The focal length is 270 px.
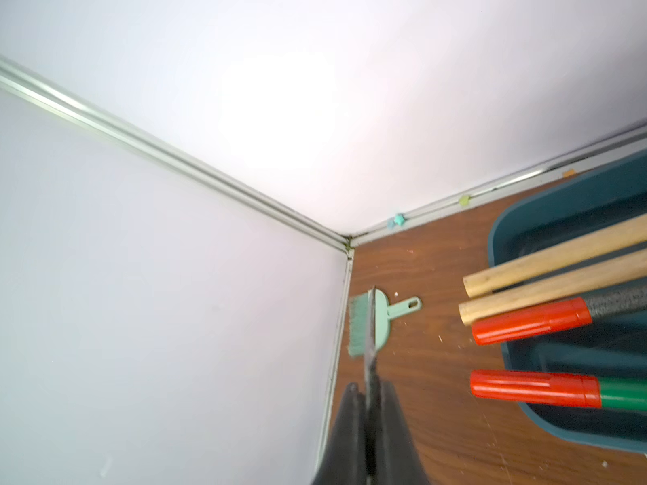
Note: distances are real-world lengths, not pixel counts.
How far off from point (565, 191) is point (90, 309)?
65.5 centimetres

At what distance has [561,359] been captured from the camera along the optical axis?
287 millimetres

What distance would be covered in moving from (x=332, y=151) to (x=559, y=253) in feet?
1.15

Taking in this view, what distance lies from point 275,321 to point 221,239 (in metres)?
0.19

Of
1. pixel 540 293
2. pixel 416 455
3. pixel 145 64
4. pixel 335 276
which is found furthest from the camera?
pixel 335 276

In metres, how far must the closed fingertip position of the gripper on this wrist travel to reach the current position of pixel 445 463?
0.40

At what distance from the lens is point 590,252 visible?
241 millimetres

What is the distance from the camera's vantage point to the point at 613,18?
0.716 feet

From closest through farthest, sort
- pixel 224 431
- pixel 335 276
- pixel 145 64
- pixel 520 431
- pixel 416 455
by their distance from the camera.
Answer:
pixel 416 455 → pixel 520 431 → pixel 145 64 → pixel 224 431 → pixel 335 276

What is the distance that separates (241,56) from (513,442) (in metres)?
0.56

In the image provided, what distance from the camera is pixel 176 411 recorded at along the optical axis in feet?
1.56

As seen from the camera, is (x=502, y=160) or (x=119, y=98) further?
(x=119, y=98)

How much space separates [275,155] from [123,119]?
0.802 ft

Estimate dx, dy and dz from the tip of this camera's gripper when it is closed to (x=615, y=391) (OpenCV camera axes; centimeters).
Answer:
(22.0, 6.3, 9.7)

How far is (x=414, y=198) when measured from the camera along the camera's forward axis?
0.54 m

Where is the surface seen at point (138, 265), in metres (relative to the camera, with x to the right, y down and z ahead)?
(-0.296, 0.036, 0.491)

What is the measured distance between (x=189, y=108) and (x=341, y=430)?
1.595 ft

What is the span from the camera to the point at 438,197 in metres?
0.52

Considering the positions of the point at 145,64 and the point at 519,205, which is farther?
the point at 145,64

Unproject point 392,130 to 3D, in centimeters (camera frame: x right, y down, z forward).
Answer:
(10.6, -15.8, 40.2)

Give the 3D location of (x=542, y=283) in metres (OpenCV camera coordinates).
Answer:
(0.236, 0.041, 0.263)

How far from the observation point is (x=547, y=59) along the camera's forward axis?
0.862 ft

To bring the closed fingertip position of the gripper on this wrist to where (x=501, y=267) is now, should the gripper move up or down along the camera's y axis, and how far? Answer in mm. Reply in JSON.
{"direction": "up", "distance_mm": 24}

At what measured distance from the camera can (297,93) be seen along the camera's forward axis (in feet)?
1.25

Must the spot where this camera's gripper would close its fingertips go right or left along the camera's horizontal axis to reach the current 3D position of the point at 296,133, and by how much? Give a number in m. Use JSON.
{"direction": "left", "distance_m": 0.058}

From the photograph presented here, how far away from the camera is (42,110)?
46.5 centimetres

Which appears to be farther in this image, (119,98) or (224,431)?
(224,431)
